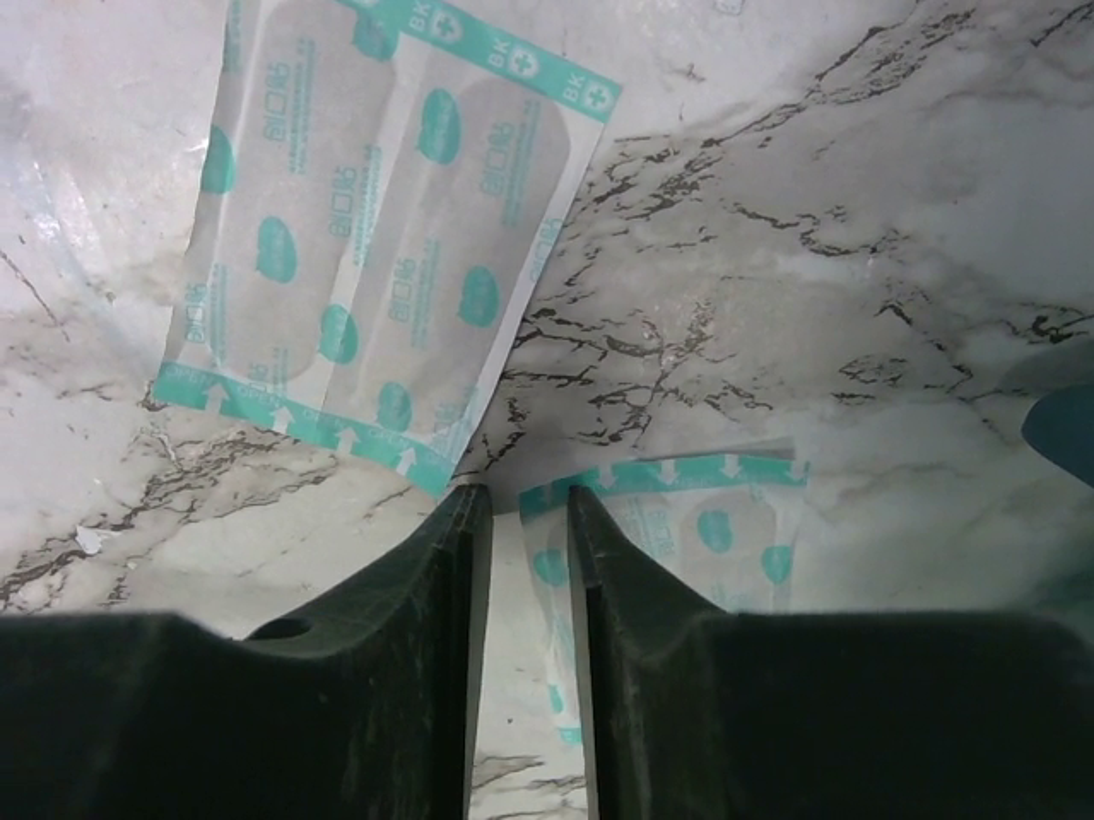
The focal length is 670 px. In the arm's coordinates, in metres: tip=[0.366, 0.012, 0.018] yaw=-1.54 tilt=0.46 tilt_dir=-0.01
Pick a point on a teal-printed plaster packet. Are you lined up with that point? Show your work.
Teal-printed plaster packet: pixel (400, 146)
Going straight down, the gripper lands at: (526, 495)
Error right in the picture ≈ -0.020 m
Error up in the picture ≈ 0.074 m
Picture right, in the arm's axes = (cos(yaw), sin(yaw)) = (cos(-1.54), sin(-1.54)) = (0.031, -1.000)
Picture up, in the arm's axes = (-sin(yaw), cos(yaw)) = (1.000, 0.031)
Move = error right * picture right + error up * picture up = -0.020 * (0.031, -1.000) + 0.074 * (1.000, 0.031) = (0.073, 0.022) m
New position = tip + move = (0.366, 0.012) + (0.073, 0.022) = (0.439, 0.034) m
Distance to move = sqrt(0.073^2 + 0.022^2) = 0.076 m
Lined up (within 0.02 m)? 0.076 >= 0.02, so no
